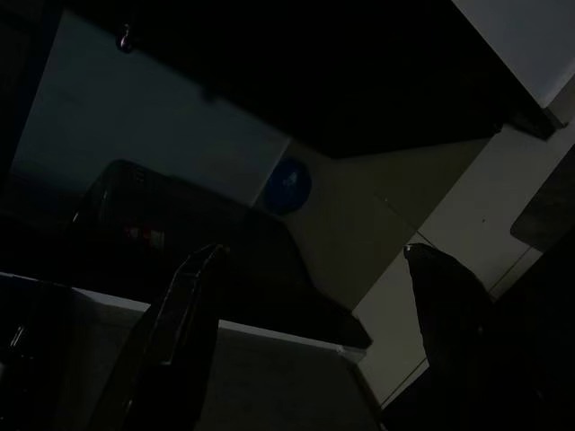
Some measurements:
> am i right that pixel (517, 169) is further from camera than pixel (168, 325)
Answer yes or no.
yes
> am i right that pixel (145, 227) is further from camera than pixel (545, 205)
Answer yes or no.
yes
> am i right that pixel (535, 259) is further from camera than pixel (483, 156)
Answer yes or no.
no
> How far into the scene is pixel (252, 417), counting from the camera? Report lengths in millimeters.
approx. 713 mm
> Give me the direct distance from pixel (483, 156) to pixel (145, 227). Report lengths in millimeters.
approx. 1015 mm
